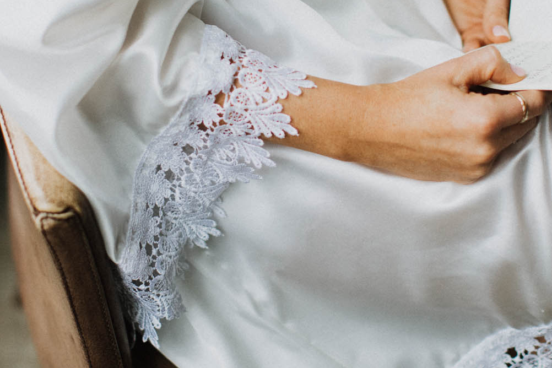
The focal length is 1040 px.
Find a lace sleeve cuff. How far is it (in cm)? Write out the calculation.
Position in the image: (198, 169)
Edge pixels: (132, 322), (258, 53)
Size in pixels = √((258 - 132)² + (322 - 53)²) = 297 px
Actual size ≈ 16.6 cm
Distance from the camera = focal length × actual size / size in pixels = 1040 × 16.6 / 297 = 58.1 cm
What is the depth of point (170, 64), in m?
0.580
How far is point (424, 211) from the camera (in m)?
0.586
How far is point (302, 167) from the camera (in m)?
0.596
